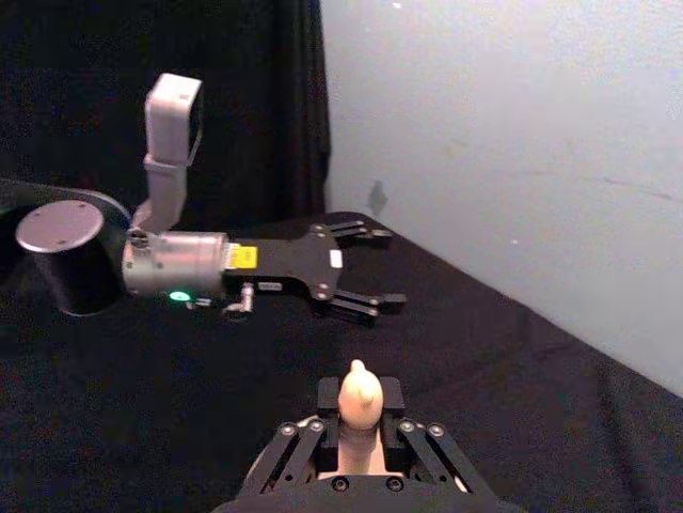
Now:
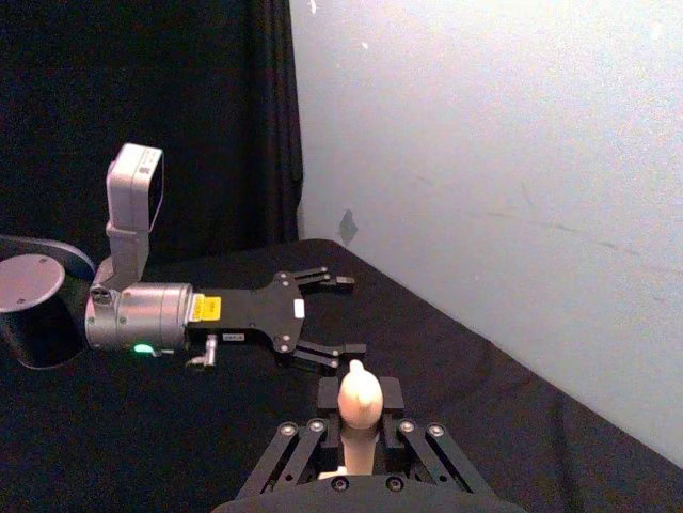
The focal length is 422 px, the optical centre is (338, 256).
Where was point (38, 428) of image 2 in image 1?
[78, 379]
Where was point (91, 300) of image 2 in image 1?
[128, 245]
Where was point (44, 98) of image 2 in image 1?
[76, 69]
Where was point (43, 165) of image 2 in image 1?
[75, 136]
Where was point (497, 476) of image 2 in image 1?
[541, 435]
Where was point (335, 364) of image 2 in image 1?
[374, 313]
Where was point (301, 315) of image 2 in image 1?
[338, 265]
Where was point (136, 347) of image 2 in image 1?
[172, 294]
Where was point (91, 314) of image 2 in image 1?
[129, 259]
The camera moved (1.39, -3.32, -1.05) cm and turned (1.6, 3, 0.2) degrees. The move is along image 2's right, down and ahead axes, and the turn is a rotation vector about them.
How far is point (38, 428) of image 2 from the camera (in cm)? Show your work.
In image 1: (78, 379)
Lens distortion: small
Without the rotation = (78, 379) rotated by (-1.6, -3, -0.2) degrees = (44, 397)
Parallax in y = 397 - 428 = -31 px
Pixels from centre = 397 - 256 = 141 px
Depth = (focal length * move down - pixels from centre * move ahead) / parallax = (422 * (-3.32) - 141 * (-1.05)) / (-31) = (-1401.04 - (-148.05)) / (-31) = -1252.99 / (-31) = 40.4 cm
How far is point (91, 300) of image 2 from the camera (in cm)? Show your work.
In image 1: (128, 245)
Lens distortion: small
Without the rotation = (128, 245) rotated by (-1.6, -3, -0.2) degrees = (100, 257)
Parallax in y = 257 - 300 = -43 px
Pixels from centre = 257 - 256 = 1 px
Depth = (focal length * move down - pixels from centre * move ahead) / parallax = (422 * (-3.32) - 1 * (-1.05)) / (-43) = (-1401.04 - (-1.05)) / (-43) = -1399.99 / (-43) = 32.6 cm
